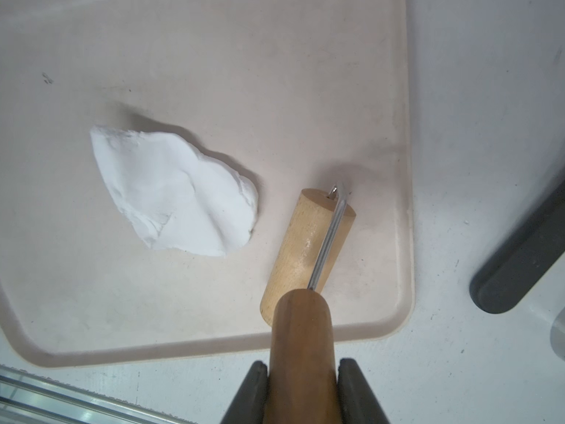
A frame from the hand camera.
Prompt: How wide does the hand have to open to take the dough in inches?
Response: I'd put it at 4.2 in.

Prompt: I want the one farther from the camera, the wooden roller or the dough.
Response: The dough sits farther back.

